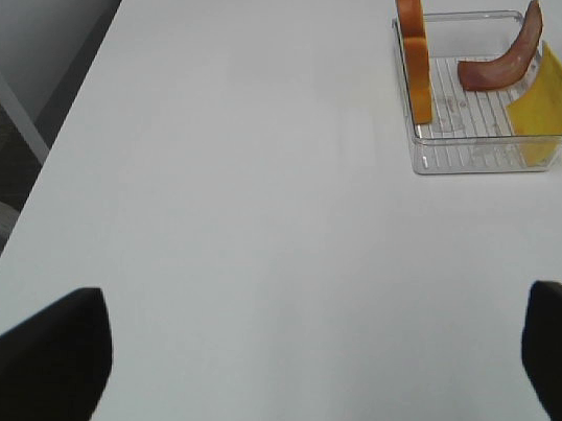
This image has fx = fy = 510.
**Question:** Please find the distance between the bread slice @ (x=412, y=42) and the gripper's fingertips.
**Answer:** 0.366m away.

